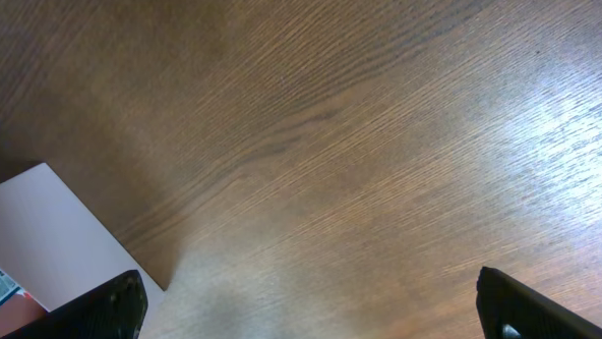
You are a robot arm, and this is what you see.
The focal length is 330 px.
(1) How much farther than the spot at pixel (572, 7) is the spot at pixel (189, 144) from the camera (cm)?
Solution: 8.8 centimeters.
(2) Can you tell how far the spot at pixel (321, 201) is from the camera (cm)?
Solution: 29.5 centimeters.
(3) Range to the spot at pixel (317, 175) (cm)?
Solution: 28.3 centimeters.
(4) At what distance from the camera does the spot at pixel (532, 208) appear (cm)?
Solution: 26.6 centimeters.
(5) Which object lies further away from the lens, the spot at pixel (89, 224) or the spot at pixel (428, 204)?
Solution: The spot at pixel (89, 224).
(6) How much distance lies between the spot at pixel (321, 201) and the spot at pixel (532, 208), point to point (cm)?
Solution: 17.3 centimeters.
